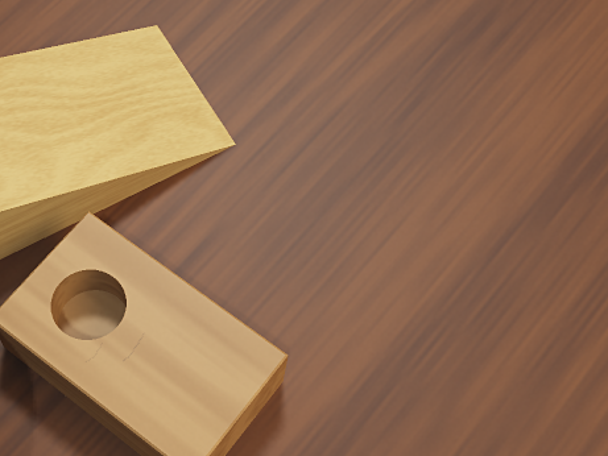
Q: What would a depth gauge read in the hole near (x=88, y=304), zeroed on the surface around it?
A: 1.3cm
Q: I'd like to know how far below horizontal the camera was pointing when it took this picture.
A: 64°
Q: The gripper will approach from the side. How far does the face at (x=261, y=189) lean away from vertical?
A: 90°
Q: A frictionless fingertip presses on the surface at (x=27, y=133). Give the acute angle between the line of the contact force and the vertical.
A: 19°
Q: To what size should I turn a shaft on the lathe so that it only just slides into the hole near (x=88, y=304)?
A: 1.8cm
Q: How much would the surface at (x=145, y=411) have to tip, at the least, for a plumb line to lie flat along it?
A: 90°
